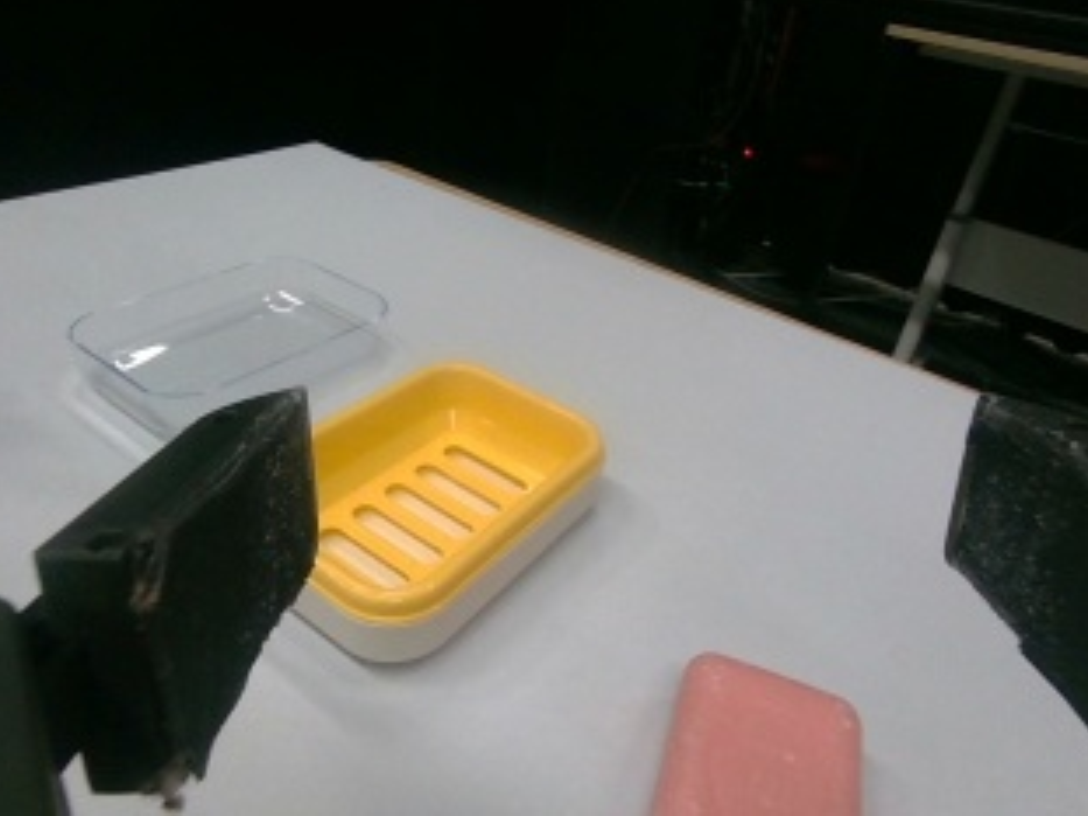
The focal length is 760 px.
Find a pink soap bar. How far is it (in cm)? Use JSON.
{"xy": [764, 733], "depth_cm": 21.1}
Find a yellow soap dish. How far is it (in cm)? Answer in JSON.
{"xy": [456, 460], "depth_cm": 32.8}
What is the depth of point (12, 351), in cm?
37.4
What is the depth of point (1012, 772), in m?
0.24
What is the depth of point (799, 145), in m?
1.83
